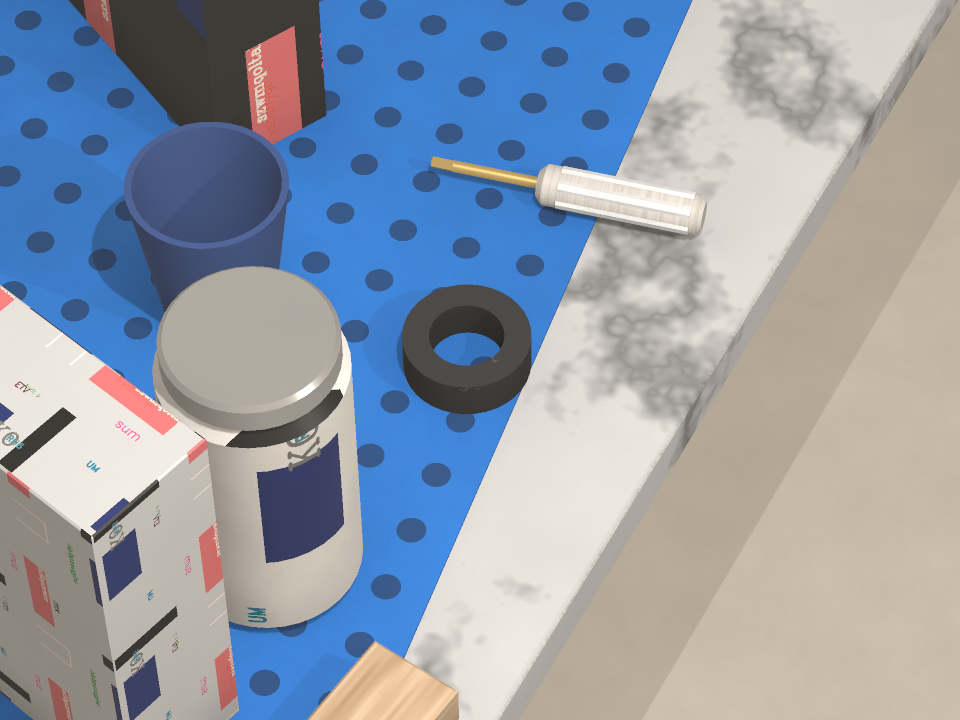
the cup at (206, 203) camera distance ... 1.5 m
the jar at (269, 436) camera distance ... 1.3 m
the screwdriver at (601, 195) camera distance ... 1.6 m
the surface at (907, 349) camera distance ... 2.3 m
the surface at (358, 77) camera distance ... 1.6 m
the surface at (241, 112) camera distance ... 1.6 m
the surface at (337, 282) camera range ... 1.6 m
